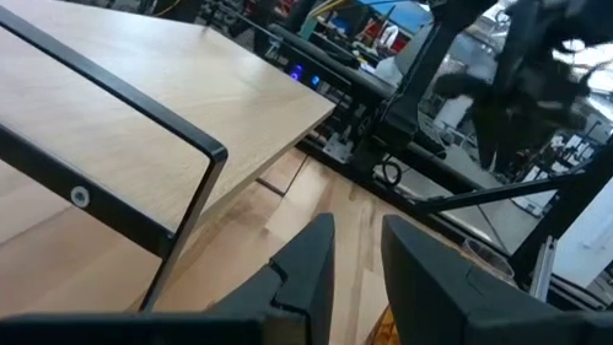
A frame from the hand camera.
<question>Depth order question: does the spot at pixel (308,52) come after the spot at pixel (284,213) going away from the camera?
A: No
B: Yes</question>
<answer>B</answer>
<question>Distance of the spot at pixel (292,297) from the lens?
A: 30 cm
B: 14 cm
C: 6 cm</question>
<answer>C</answer>
<question>Depth to the spot at pixel (5,189), please.
A: 28 cm
B: 17 cm</question>
<answer>A</answer>
<question>Of the spot at pixel (113,334) and the spot at pixel (100,193), which one is farther from the camera?
A: the spot at pixel (100,193)
B: the spot at pixel (113,334)</question>
<answer>A</answer>
<question>Give the depth of the spot at pixel (273,220) relative to the camera.
A: 49 cm
B: 30 cm</question>
<answer>A</answer>
<question>Based on this photo, what's the distance between the spot at pixel (308,52) and the spot at pixel (100,193)?
A: 213 cm
B: 105 cm</question>
<answer>B</answer>
